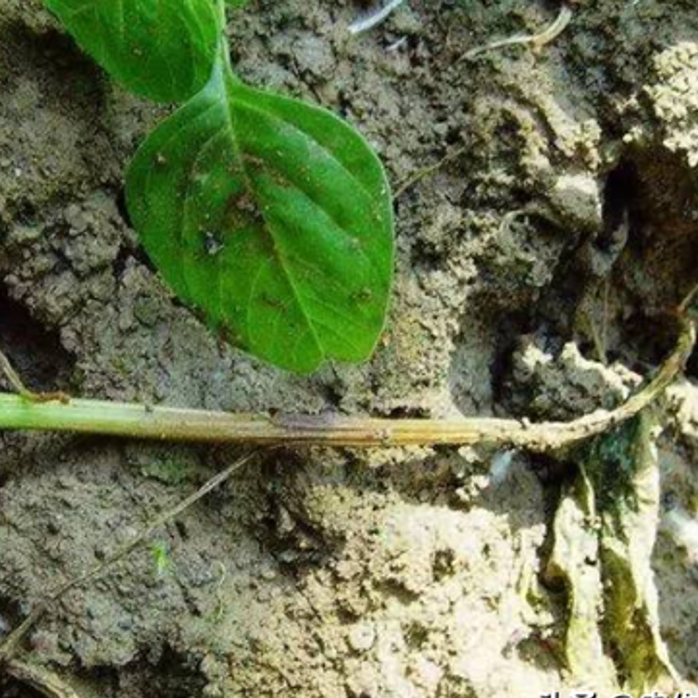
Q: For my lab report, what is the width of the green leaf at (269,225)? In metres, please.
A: ~0.023 m.
